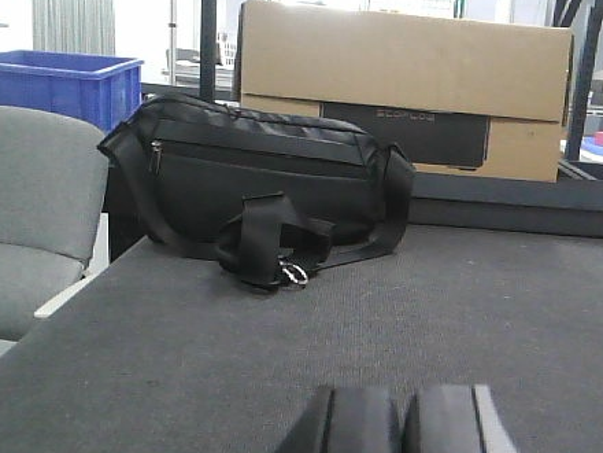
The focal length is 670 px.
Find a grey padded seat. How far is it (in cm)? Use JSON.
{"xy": [21, 212], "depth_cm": 110.3}
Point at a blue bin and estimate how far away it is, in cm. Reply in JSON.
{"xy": [50, 83], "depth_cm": 132.0}
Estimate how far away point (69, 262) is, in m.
1.098
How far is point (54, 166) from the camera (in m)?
1.107
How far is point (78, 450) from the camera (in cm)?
39.2
